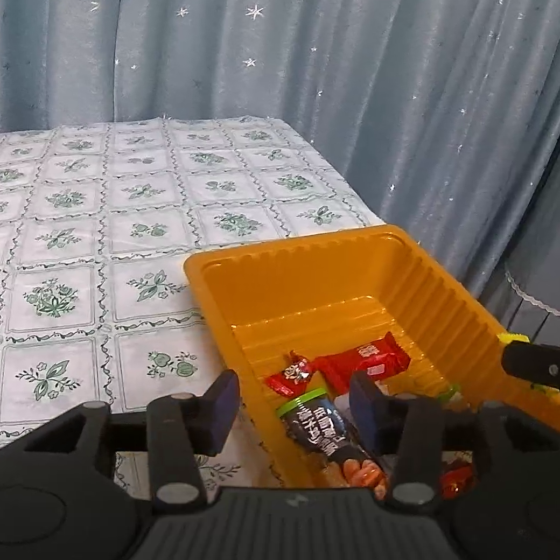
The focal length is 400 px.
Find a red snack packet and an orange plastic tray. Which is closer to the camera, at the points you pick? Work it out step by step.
Red snack packet: pixel (363, 360), depth ≈ 30.1 cm
Orange plastic tray: pixel (328, 263), depth ≈ 36.2 cm
Depths: 30.1 < 36.2
Answer: red snack packet
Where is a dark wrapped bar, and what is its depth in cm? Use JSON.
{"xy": [321, 433], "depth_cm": 25.7}
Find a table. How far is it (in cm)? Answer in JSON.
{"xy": [37, 242], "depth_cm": 36.4}
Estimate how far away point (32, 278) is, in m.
0.327
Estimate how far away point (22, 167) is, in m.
0.472
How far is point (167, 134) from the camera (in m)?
0.620
